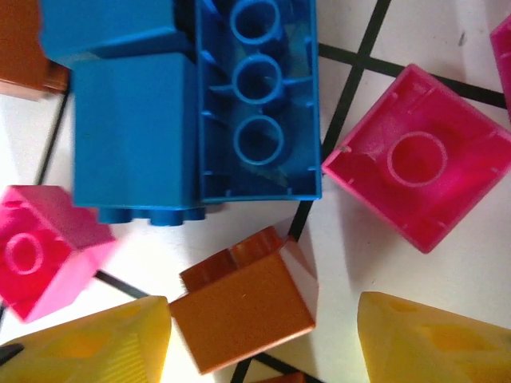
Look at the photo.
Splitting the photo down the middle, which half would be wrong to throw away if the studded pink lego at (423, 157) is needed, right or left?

right

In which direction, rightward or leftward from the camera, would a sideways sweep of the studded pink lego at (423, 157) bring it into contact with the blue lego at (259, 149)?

leftward

